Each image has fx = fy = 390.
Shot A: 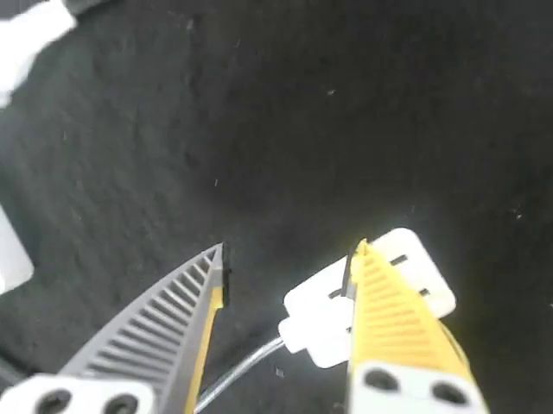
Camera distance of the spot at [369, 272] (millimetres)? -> 114 millimetres
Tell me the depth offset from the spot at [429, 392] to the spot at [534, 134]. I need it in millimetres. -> 67 millimetres
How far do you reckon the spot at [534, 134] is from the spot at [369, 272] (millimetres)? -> 82 millimetres
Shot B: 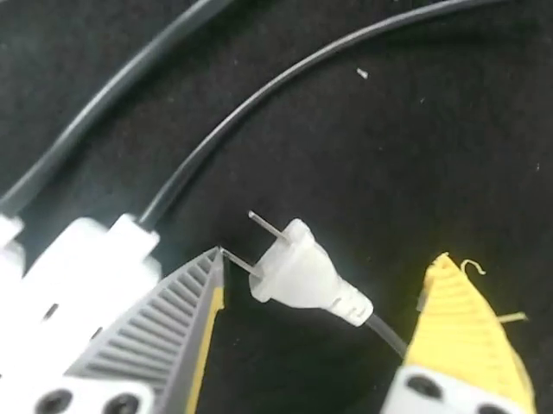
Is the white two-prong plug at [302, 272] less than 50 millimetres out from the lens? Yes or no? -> No
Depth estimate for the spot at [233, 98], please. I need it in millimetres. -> 106 millimetres
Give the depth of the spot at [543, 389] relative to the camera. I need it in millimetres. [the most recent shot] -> 160 millimetres
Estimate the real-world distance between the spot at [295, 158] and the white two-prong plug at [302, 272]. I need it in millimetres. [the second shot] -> 33 millimetres
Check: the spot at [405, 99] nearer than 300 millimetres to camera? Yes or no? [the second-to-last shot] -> Yes
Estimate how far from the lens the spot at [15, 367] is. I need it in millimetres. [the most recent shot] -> 93 millimetres
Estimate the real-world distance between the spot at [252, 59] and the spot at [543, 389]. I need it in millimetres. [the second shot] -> 174 millimetres
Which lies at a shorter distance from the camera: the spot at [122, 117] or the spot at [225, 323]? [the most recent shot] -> The spot at [122, 117]
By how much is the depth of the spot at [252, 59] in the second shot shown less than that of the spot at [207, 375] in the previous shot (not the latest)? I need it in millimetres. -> 53 millimetres
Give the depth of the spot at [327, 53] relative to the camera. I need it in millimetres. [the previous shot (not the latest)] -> 138 millimetres
